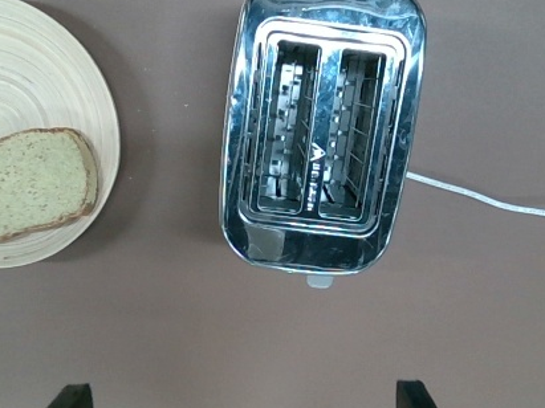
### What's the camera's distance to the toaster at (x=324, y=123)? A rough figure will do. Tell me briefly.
Along the camera's viewing axis, the toaster at (x=324, y=123) is 17 in out.

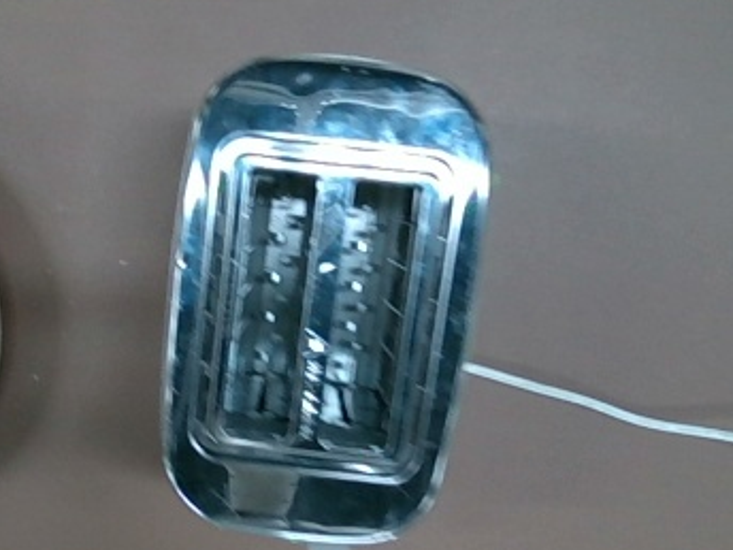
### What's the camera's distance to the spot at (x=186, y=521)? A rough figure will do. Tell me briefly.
Along the camera's viewing axis, the spot at (x=186, y=521) is 24 in out.

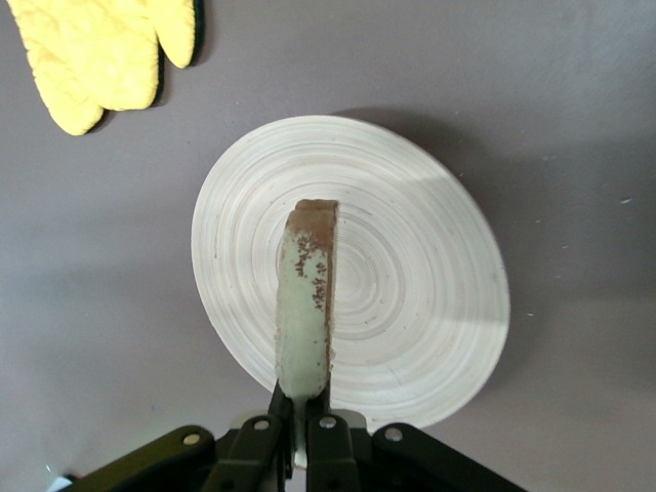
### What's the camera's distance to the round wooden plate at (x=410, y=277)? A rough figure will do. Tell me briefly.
Along the camera's viewing axis, the round wooden plate at (x=410, y=277) is 13 in out.

